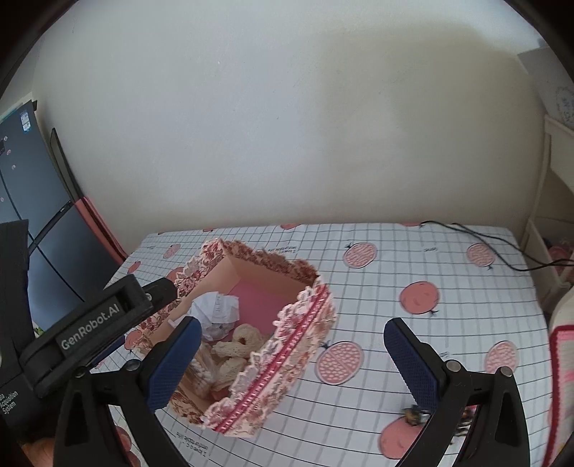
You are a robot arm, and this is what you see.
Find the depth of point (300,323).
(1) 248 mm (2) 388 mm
(1)
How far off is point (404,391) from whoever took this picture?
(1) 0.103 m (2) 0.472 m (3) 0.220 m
(3)
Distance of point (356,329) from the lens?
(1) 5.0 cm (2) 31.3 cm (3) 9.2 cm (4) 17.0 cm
(2)
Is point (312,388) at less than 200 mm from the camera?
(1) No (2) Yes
(1)
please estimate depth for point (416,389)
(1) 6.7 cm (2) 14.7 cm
(1)
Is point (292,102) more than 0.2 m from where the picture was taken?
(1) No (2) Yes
(2)
